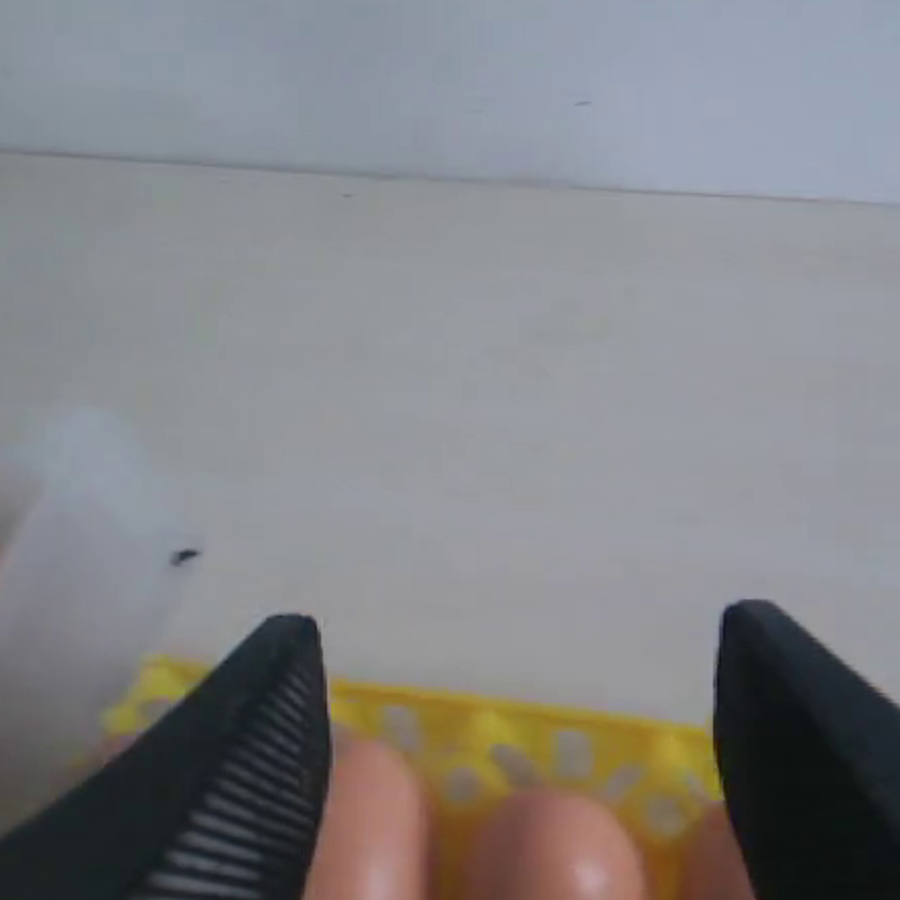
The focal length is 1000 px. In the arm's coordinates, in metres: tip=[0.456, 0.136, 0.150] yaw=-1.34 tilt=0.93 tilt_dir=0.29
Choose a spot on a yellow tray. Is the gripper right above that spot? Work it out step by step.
Yellow tray: pixel (480, 748)
Spot straight below the gripper: (542, 841)
Offset right in the picture ≈ -0.017 m
Offset up in the picture ≈ 0.031 m
Picture right, in the arm's axes = (cos(yaw), sin(yaw)) = (cos(-1.34), sin(-1.34)) = (0.229, -0.973)
Picture up, in the arm's axes = (-sin(yaw), cos(yaw)) = (0.973, 0.229)
Move = offset right * picture right + offset up * picture up = -0.017 * (0.229, -0.973) + 0.031 * (0.973, 0.229) = (0.026, 0.024) m
Target = tip + move = (0.456, 0.136) + (0.026, 0.024) = (0.482, 0.160) m
Length of the move = sqrt(0.026^2 + 0.024^2) = 0.035 m
Lined up (within 0.02 m)? 0.035 >= 0.02, so no
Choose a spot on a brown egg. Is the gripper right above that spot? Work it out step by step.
Brown egg: pixel (557, 864)
Spot straight below the gripper: (542, 841)
Offset right in the picture ≈ 0.003 m
Offset up in the picture ≈ -0.004 m
Picture right, in the arm's axes = (cos(yaw), sin(yaw)) = (cos(-1.34), sin(-1.34)) = (0.229, -0.973)
Picture up, in the arm's axes = (-sin(yaw), cos(yaw)) = (0.973, 0.229)
Move = offset right * picture right + offset up * picture up = 0.003 * (0.229, -0.973) + (-0.004) * (0.973, 0.229) = (-0.003, -0.004) m
Target = tip + move = (0.456, 0.136) + (-0.003, -0.004) = (0.453, 0.132) m
Length of the move = sqrt((-0.003)^2 + (-0.004)^2) = 0.005 m
Lined up (within 0.02 m)? 0.005 < 0.02, so yes
